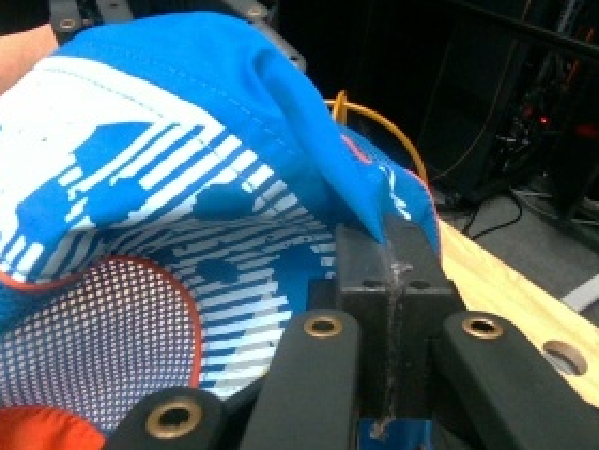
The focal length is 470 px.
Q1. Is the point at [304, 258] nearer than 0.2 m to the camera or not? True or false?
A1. true

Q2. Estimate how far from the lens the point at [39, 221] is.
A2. About 10.6 cm from the camera.

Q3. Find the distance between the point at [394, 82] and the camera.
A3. The depth is 171.4 cm.

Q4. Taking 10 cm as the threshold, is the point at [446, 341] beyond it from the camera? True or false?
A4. false

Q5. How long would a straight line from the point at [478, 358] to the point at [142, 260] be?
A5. It's about 7.4 cm.

